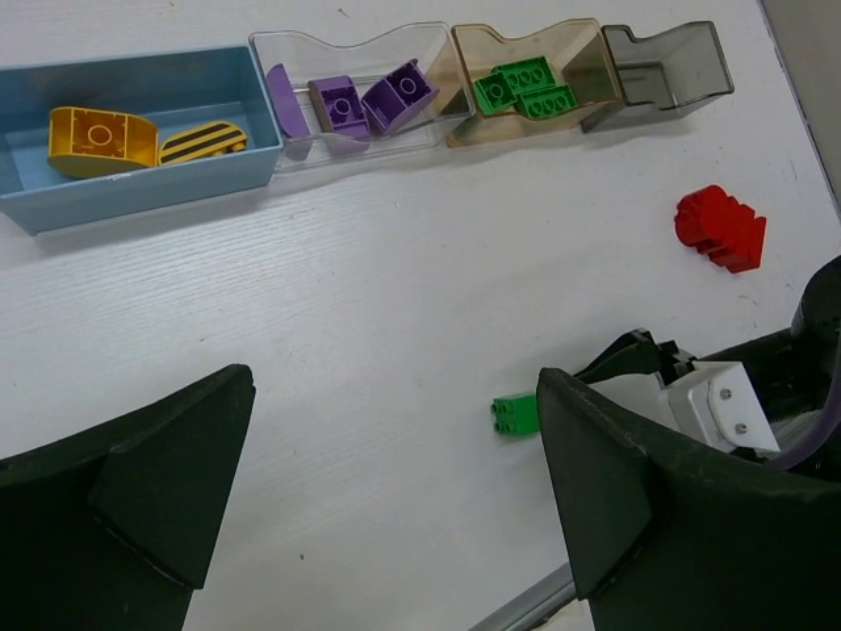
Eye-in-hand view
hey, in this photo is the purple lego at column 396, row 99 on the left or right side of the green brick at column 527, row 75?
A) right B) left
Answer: B)
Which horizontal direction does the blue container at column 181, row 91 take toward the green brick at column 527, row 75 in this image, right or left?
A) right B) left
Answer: A)
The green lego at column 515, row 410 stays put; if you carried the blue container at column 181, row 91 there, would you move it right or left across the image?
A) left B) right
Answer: B)
